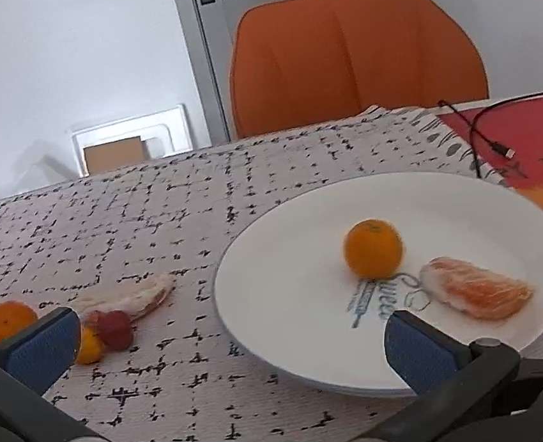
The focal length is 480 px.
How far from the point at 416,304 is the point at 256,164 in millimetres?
276

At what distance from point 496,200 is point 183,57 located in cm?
156.1

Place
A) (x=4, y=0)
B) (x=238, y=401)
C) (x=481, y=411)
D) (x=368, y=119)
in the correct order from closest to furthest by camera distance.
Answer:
(x=481, y=411) < (x=238, y=401) < (x=368, y=119) < (x=4, y=0)

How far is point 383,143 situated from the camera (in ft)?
1.605

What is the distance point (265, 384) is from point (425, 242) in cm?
14.4

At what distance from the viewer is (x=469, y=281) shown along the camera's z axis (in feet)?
0.790

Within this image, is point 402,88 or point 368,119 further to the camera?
point 402,88

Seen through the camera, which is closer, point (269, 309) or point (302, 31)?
point (269, 309)

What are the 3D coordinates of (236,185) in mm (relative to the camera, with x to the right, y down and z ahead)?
(-34, -35, 467)

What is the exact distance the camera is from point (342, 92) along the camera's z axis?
826mm

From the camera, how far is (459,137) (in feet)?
1.452

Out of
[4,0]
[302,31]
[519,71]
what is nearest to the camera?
[302,31]

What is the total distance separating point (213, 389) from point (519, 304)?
17.0cm

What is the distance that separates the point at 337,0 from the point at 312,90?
201mm

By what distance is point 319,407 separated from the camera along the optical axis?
0.221m

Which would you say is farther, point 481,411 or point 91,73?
point 91,73

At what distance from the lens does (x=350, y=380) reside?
0.188m

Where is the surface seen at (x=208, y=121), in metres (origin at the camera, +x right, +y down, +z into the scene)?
(-0.236, -0.375, 1.772)

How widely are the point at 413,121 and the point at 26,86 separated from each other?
1626 mm

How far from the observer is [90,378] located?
0.264m

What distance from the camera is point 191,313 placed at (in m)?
0.306

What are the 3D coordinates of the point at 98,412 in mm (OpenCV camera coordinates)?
(-94, 108, 238)

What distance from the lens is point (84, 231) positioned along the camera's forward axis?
44.2cm
